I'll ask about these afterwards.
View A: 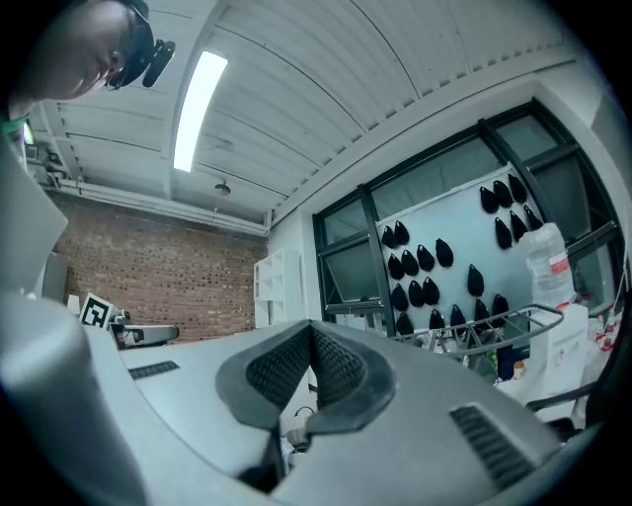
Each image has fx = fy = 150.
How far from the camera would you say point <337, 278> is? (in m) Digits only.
2.20
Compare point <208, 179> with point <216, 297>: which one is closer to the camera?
point <208, 179>
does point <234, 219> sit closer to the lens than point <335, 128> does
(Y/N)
N
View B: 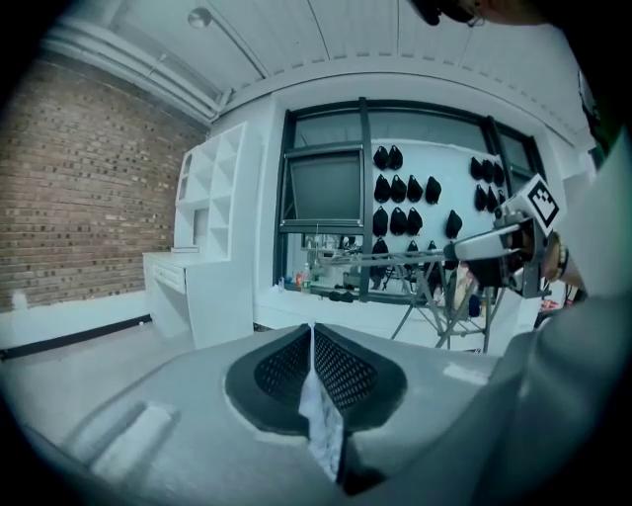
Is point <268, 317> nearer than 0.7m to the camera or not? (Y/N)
N
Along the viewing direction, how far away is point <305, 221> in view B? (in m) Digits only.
1.48
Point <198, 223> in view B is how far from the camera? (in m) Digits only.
1.56
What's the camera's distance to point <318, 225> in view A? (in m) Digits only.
2.49
